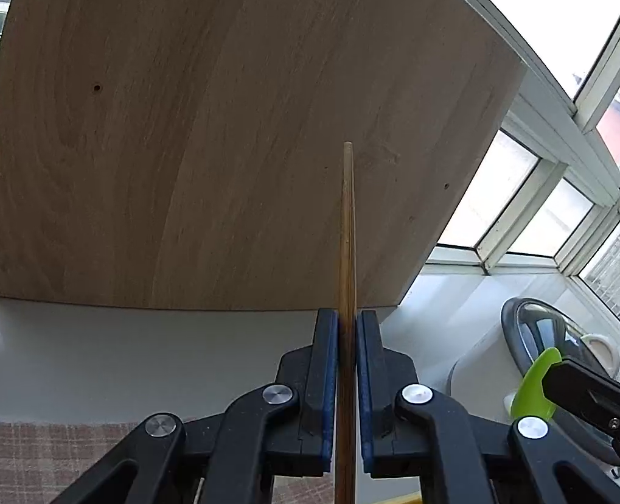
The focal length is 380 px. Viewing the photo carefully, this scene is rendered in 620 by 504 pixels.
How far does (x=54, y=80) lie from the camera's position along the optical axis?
202mm

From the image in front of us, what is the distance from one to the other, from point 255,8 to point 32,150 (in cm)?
20.4

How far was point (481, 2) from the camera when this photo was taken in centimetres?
39.4

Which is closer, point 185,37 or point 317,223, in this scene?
point 185,37

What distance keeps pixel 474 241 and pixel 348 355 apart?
859 millimetres

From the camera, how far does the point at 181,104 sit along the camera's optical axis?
0.262 metres

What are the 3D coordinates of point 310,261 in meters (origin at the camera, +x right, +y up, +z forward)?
(0.001, -0.011, 0.432)

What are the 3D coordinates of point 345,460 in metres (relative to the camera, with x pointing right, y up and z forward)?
(0.010, -0.068, 0.109)

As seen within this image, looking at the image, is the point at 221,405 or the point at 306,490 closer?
the point at 306,490

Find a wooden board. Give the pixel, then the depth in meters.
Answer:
[233, 97], 0.279 meters

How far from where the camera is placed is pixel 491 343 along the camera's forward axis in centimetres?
38.3

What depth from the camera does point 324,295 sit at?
18.93 inches

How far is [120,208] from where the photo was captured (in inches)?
11.37

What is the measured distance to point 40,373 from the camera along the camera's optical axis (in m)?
0.247

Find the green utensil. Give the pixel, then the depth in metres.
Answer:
(533, 384), 0.134 metres

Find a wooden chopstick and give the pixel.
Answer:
[347,231]

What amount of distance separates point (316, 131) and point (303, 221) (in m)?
0.099

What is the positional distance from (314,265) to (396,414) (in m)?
0.363

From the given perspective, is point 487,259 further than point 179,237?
Yes

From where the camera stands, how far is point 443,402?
7.6 centimetres
